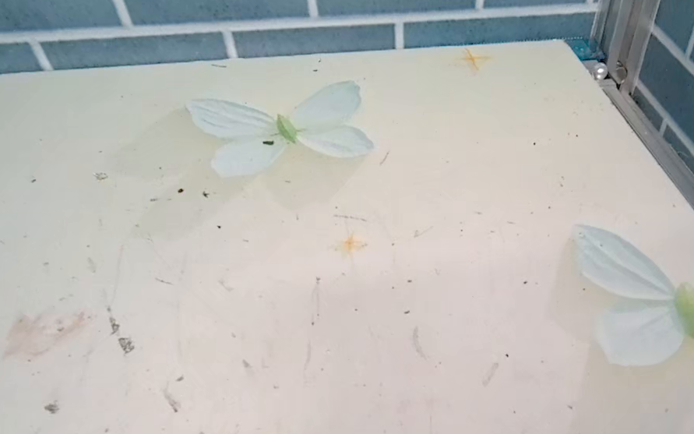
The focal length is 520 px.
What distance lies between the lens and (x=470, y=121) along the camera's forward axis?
0.339m

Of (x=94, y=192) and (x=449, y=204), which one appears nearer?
(x=449, y=204)

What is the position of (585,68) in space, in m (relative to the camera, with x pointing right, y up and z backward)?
(0.191, 0.110, -0.416)

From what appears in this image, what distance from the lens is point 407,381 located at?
0.659 feet

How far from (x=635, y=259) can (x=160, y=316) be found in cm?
22.2

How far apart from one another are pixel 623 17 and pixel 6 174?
41.5 centimetres

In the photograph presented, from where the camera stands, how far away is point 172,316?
241 mm

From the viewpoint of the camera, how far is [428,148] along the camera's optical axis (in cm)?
32.2

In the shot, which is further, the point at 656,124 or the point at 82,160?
the point at 656,124

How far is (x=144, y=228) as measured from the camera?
11.33 inches

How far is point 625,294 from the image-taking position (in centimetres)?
22.4

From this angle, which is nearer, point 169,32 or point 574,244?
point 574,244

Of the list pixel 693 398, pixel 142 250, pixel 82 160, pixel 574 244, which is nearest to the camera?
pixel 693 398

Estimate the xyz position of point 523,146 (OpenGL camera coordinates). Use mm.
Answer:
(108, 39, -316)

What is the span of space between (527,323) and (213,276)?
14.5cm

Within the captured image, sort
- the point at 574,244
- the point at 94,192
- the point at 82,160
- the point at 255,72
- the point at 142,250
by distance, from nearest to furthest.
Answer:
the point at 574,244
the point at 142,250
the point at 94,192
the point at 82,160
the point at 255,72

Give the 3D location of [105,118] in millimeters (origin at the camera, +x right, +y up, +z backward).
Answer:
(-142, 51, -374)

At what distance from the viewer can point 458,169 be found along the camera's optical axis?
11.97 inches

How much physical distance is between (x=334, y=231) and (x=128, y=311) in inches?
3.83

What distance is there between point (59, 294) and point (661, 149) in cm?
35.5

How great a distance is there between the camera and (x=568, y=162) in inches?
11.94

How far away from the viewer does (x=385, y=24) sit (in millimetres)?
424

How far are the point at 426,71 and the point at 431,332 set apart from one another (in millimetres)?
222
